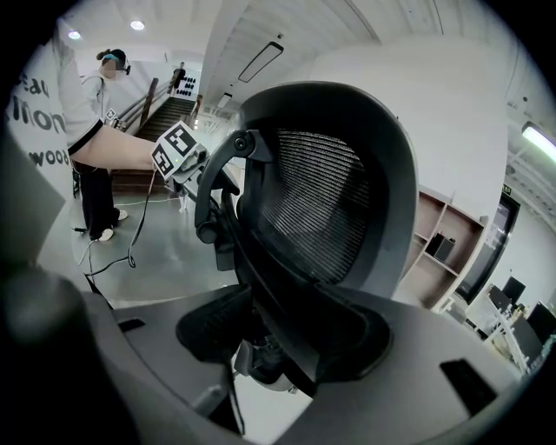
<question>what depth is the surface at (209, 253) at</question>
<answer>104.7 centimetres.</answer>
